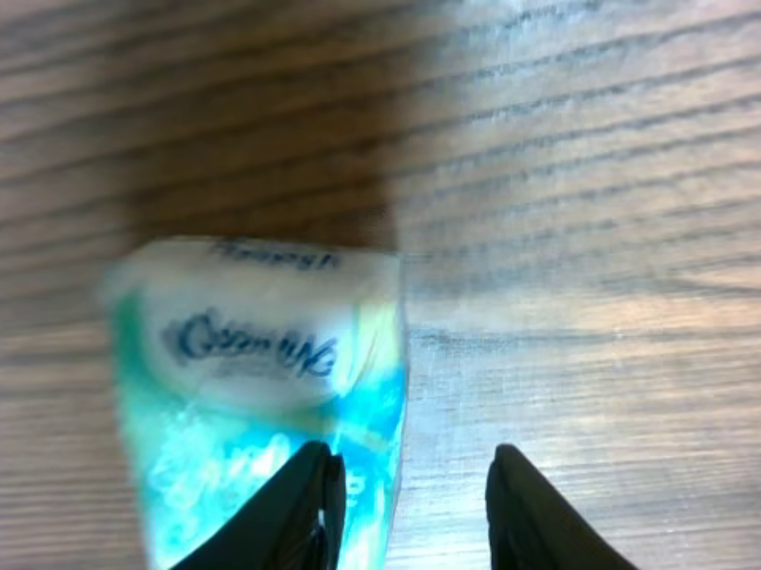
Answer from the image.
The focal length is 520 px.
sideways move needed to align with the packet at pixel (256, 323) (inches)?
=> Just about 1.0 in left.
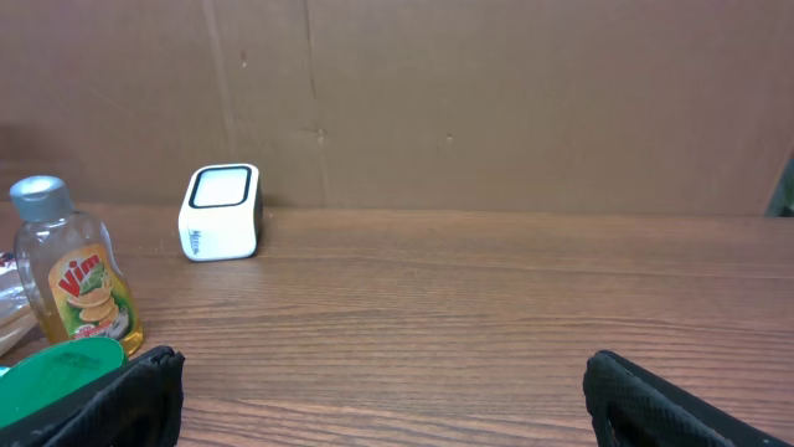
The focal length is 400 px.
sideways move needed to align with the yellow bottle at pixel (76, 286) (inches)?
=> Just about 9.6 in left.
